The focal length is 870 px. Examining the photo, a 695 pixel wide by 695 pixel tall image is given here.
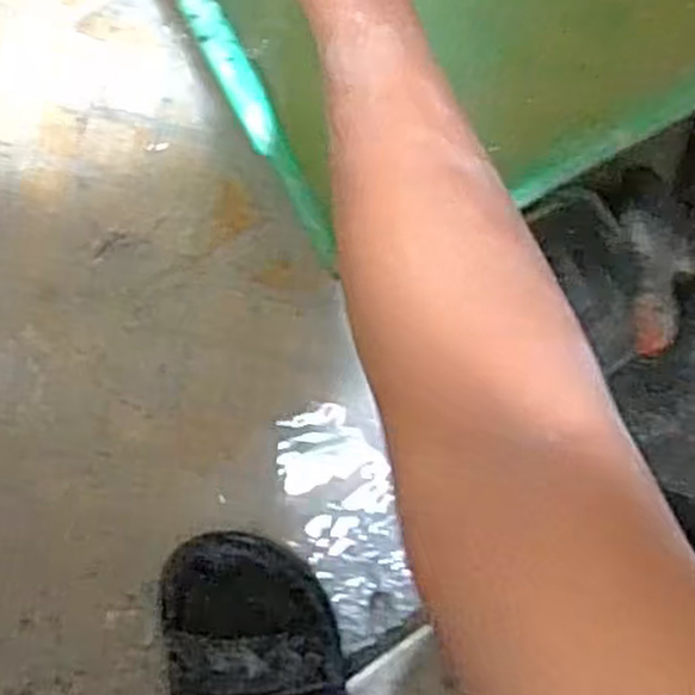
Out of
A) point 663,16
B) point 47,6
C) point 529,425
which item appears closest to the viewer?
point 529,425

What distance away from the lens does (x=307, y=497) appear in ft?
2.160

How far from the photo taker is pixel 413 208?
378 millimetres

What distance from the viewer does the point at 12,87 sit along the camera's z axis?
570 millimetres

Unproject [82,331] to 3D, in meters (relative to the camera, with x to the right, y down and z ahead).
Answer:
(-0.189, -0.012, 0.604)

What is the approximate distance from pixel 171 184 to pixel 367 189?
260 mm

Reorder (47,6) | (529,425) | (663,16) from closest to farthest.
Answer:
(529,425), (47,6), (663,16)

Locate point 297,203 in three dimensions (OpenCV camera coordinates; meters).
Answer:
(-0.029, -0.084, 0.498)

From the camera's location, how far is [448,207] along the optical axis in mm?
376

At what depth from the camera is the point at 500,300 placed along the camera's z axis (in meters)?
0.354

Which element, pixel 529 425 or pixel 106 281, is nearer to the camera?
pixel 529 425

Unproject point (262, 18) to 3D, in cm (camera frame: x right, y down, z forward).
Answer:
(-5.2, -20.2, 51.2)

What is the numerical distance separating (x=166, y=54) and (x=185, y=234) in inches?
5.12

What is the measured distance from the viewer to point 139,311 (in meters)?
0.612

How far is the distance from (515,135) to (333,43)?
0.321 m

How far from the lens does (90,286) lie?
0.601 meters

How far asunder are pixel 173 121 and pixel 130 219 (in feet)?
0.252

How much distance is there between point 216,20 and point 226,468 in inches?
12.62

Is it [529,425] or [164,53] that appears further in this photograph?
[164,53]

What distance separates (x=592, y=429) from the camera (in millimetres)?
333

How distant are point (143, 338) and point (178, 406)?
2.19 inches

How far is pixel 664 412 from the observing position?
53.8cm
